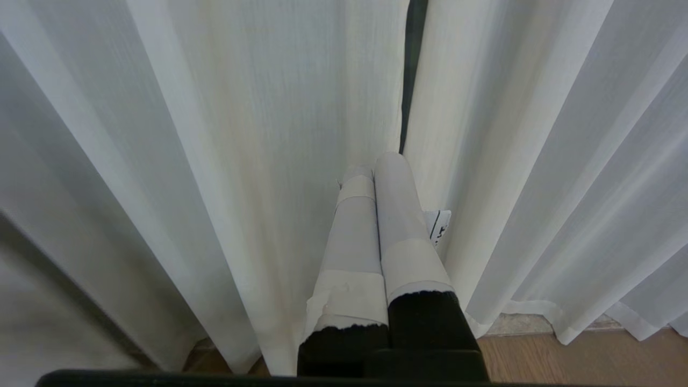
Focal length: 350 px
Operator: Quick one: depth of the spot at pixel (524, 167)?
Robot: Around 41.1 centimeters
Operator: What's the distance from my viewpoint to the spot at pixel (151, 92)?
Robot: Around 40.2 centimeters
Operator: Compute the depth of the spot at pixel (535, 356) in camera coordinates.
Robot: Around 84.1 centimeters
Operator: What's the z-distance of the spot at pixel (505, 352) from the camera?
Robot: Around 84.7 centimeters
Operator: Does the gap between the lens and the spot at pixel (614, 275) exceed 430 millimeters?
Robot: Yes
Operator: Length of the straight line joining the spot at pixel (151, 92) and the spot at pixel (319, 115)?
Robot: Around 19.7 centimeters
